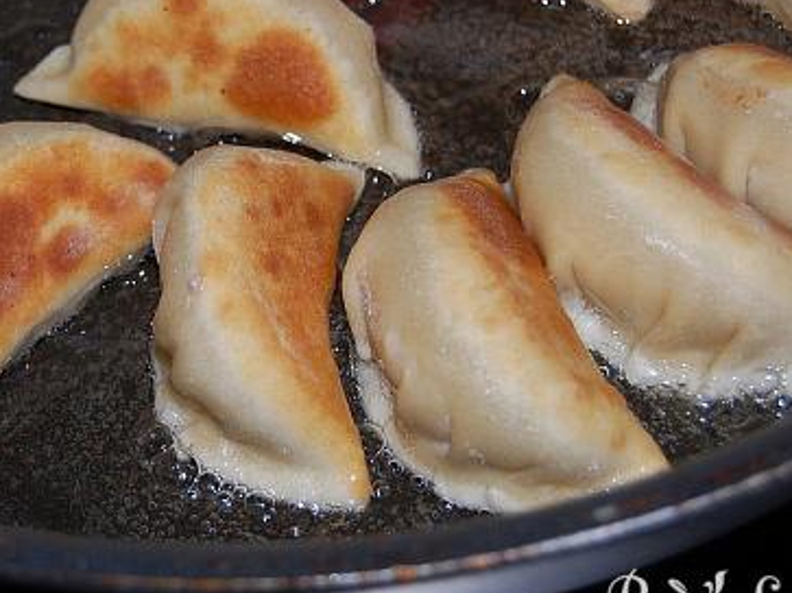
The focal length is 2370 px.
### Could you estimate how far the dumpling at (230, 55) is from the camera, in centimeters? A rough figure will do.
50 cm

